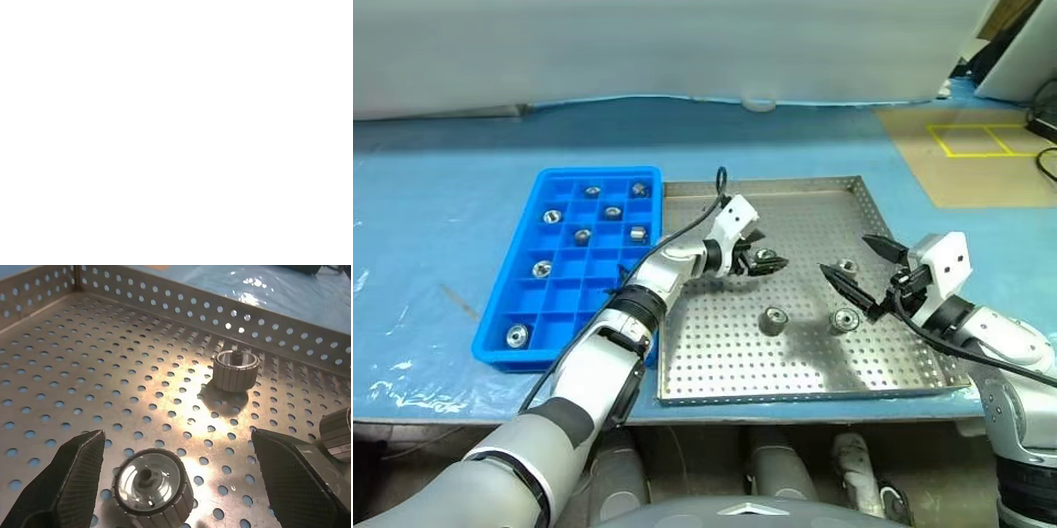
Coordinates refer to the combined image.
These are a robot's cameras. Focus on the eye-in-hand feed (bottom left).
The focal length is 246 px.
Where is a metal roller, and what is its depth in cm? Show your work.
Location: (153, 492)
Edges: (130, 458), (182, 524)
Apparent span = √((182 - 130)² + (524 - 458)²) = 84 px
True span ≈ 4.0 cm
Depth = focal length × true span / apparent span = 246 × 4.0 / 84 = 11.7 cm
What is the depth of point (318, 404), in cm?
21.1
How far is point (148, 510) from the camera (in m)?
0.106
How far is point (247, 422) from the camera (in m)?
0.186
